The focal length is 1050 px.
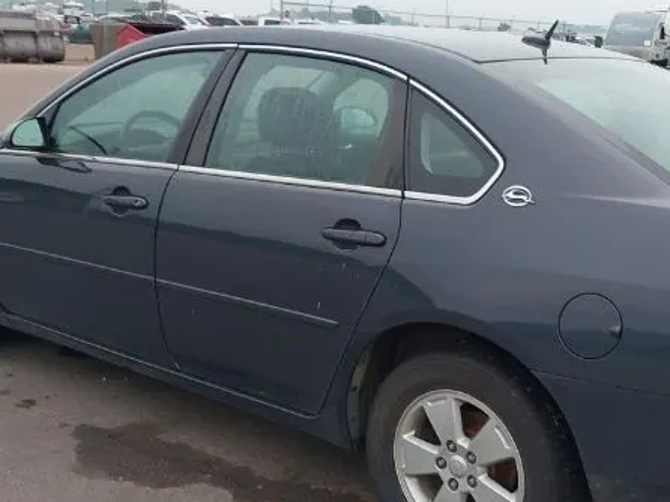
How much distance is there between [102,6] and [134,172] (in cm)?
3440

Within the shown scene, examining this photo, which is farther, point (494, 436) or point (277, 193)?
point (277, 193)

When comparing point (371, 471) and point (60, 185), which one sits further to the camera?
point (60, 185)

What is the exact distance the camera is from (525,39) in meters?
3.95

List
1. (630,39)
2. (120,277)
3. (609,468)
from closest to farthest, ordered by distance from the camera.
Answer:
(609,468) < (120,277) < (630,39)

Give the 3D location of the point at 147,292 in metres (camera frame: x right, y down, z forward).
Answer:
(-0.69, 0.16, 3.97)

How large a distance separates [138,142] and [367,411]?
1459 millimetres

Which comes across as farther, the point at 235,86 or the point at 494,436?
the point at 235,86

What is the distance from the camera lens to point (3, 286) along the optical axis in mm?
4736

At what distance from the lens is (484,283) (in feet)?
9.63

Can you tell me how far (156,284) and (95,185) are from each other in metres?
0.54

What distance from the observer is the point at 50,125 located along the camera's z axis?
4549 millimetres

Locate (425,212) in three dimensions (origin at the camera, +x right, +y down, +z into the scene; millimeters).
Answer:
(272, -114, 3145)

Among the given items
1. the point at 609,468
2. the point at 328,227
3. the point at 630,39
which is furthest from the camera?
the point at 630,39

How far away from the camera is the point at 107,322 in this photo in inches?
166

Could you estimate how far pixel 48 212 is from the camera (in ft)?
14.4

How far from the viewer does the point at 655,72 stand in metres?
3.97

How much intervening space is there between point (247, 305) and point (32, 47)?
24483 millimetres

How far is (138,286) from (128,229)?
217 millimetres

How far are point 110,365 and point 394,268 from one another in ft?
7.73

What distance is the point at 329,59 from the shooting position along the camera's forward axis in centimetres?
363

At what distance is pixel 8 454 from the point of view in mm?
4075

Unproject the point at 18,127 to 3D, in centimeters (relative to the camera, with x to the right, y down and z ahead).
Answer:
(-133, -52, 460)
